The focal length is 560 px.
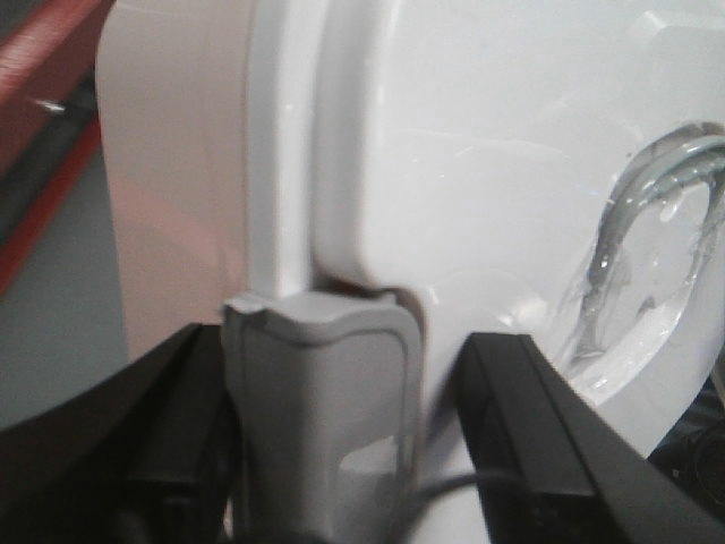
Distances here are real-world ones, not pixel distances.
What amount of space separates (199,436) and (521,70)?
0.258 ft

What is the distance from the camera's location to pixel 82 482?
0.06 metres

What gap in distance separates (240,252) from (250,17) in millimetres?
35

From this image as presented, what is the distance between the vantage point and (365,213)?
0.277ft

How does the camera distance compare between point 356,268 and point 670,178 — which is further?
point 670,178

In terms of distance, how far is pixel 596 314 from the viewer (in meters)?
0.17

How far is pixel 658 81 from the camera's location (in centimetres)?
13.2

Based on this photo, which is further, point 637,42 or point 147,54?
point 637,42

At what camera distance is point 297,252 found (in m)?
0.09

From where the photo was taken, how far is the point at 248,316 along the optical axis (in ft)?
0.28

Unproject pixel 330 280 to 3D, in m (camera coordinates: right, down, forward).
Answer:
(-0.003, 0.006, 0.091)

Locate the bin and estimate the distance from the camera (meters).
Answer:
(475,170), 0.099 meters

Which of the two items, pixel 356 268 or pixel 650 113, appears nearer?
pixel 356 268

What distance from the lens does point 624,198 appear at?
14.3 cm

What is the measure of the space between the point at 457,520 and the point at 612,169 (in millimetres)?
100

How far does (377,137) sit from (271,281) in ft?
0.09

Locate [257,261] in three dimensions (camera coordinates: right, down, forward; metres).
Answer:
(-0.014, 0.003, 0.089)

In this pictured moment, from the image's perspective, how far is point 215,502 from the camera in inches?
3.39
